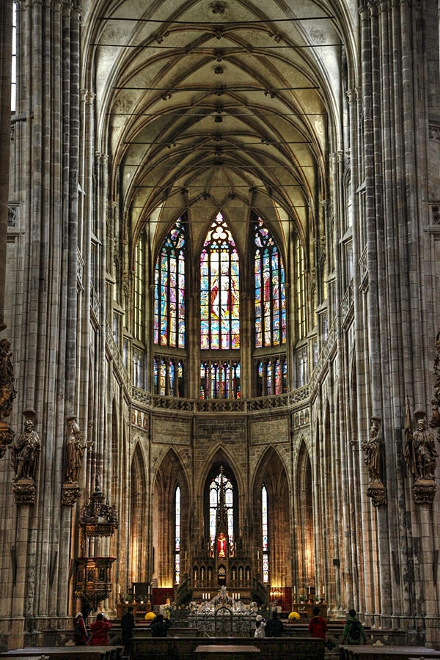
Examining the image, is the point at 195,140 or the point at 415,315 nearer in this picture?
the point at 415,315

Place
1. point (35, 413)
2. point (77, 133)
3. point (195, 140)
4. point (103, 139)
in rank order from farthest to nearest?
point (195, 140), point (103, 139), point (77, 133), point (35, 413)

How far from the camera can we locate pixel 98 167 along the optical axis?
40.4 meters

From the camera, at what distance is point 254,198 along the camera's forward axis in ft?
181

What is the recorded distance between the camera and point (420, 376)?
26.3 metres

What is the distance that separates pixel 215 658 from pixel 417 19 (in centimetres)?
1783

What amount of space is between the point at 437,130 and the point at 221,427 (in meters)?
28.6

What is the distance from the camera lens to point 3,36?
1677 cm

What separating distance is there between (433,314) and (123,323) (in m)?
23.2

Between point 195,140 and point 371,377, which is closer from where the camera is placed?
point 371,377

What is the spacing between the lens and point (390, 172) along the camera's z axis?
2808 centimetres

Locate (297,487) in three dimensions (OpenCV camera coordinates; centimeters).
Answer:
(378, 769, 5084)

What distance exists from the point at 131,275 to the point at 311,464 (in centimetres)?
1269

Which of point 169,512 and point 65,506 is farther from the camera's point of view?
point 169,512

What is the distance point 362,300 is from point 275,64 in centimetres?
1495

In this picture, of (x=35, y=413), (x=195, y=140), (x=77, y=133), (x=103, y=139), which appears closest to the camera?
(x=35, y=413)

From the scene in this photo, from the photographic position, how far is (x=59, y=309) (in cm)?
2738

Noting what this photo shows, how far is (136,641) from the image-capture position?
81.9ft

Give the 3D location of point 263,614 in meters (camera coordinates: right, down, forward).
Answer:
(1.62, 10.56, 38.66)

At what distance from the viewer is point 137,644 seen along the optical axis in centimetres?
2502

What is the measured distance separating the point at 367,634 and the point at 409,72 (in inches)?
577

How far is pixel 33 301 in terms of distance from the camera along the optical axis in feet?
85.5

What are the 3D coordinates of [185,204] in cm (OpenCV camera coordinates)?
(-181, -663, 5512)
